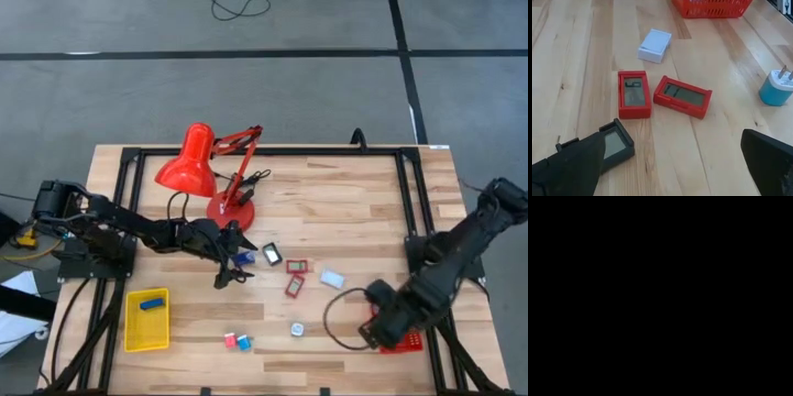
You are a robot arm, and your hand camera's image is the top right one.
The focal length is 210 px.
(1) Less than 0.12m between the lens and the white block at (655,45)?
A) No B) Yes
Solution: A
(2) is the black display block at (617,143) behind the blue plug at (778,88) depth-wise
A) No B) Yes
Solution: A
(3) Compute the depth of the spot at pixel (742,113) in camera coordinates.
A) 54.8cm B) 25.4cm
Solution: B
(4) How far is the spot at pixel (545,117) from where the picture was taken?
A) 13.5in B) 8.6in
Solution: B
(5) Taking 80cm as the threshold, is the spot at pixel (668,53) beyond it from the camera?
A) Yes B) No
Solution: B
